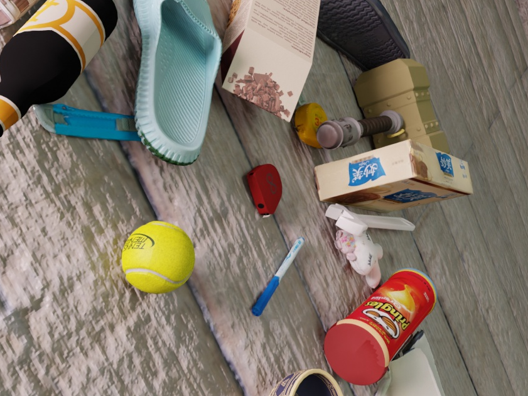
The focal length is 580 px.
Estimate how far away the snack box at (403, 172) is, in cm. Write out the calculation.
Opposite edges: (318, 195), (467, 162)
Actual span across the line of sight ≈ 22.7 cm
Span in the image = √((467 − 318)² + (195 − 162)²) = 153 px
Depth = focal length × actual span / span in the image = 580 × 22.7 / 153 = 86.1 cm
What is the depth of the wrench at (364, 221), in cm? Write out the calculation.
Opposite edges: (325, 211), (413, 230)
Actual span across the line of sight ≈ 14.0 cm
Span in the image = √((413 − 325)² + (230 − 211)²) = 90 px
Depth = focal length × actual span / span in the image = 580 × 14.0 / 90 = 90.2 cm
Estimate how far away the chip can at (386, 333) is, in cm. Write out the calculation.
Opposite edges: (417, 269), (339, 376)
Actual span across the line of sight ≈ 18.5 cm
Span in the image = √((417 − 339)² + (376 − 269)²) = 132 px
Depth = focal length × actual span / span in the image = 580 × 18.5 / 132 = 81.3 cm
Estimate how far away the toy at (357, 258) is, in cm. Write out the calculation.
Opposite edges: (336, 230), (380, 279)
Actual span across the line of sight ≈ 9.6 cm
Span in the image = √((380 − 336)² + (279 − 230)²) = 66 px
Depth = focal length × actual span / span in the image = 580 × 9.6 / 66 = 84.4 cm
